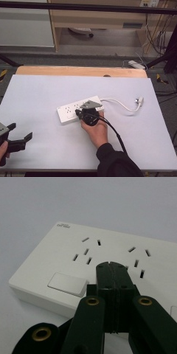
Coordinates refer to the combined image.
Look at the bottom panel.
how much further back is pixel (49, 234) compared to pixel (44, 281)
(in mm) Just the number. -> 36
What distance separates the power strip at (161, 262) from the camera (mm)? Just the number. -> 126
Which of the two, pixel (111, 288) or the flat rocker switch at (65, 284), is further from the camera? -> flat rocker switch at (65, 284)
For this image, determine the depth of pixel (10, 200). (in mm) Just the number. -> 267
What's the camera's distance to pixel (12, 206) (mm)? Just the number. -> 255
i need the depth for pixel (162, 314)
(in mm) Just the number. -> 59
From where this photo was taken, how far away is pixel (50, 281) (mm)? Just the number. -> 125
